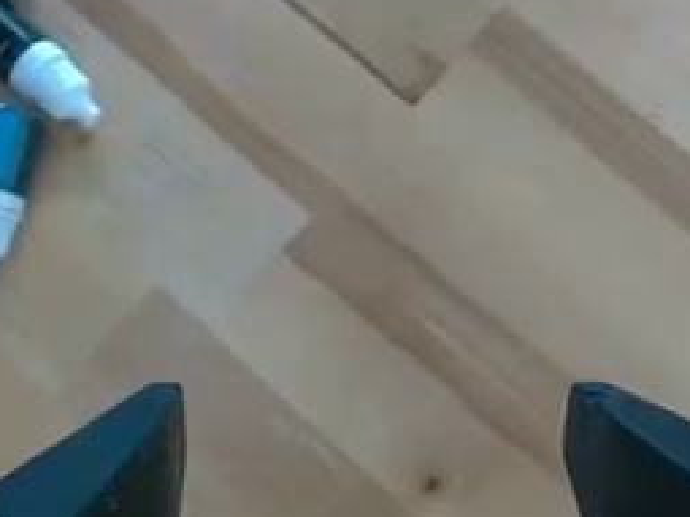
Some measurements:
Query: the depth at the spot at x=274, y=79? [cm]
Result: 26.2 cm
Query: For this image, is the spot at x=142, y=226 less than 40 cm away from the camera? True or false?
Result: true
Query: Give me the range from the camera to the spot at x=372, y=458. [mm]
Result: 241 mm
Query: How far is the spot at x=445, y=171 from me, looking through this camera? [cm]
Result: 25.8 cm
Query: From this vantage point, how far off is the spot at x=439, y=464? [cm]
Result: 24.1 cm
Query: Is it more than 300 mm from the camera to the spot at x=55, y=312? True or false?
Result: false
